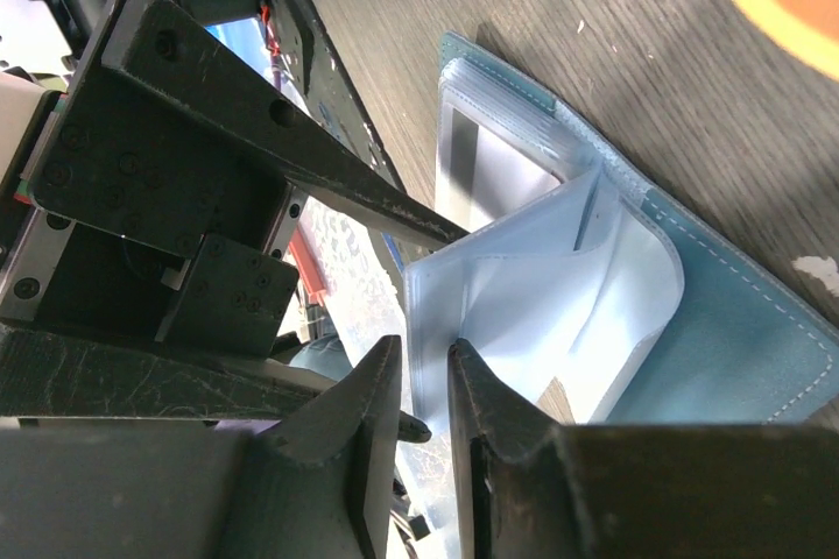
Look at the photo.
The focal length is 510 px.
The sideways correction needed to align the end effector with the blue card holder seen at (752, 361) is 7.5 cm to the right.
